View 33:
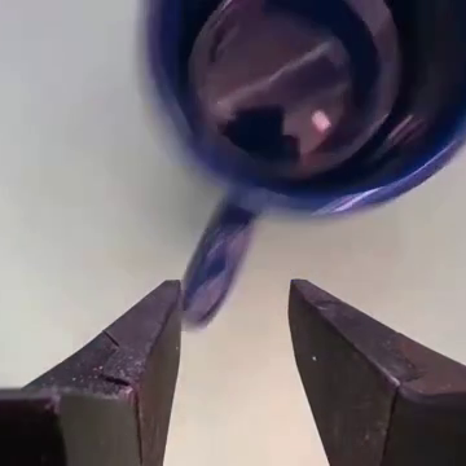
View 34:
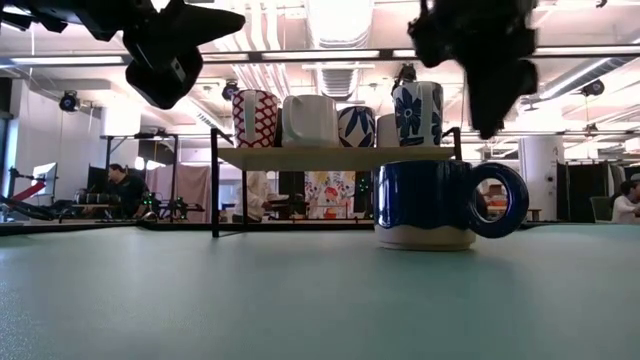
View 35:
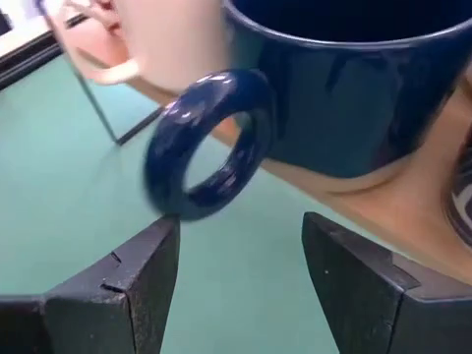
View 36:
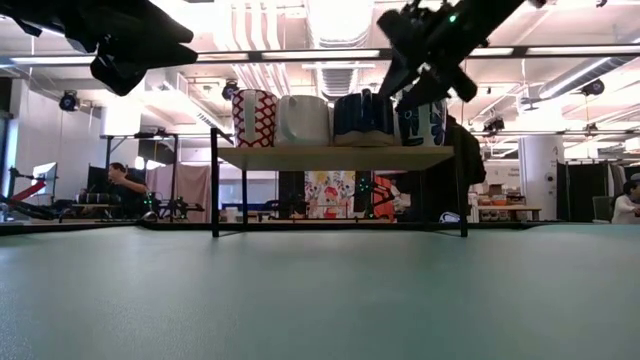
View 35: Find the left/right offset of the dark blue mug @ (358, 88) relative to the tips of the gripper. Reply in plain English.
Roughly 3.6 cm to the right.
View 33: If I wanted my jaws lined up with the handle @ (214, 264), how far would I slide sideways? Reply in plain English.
About 0.8 cm to the left, I think.
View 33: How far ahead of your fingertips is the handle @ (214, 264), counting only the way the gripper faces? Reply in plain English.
4.6 cm ahead.
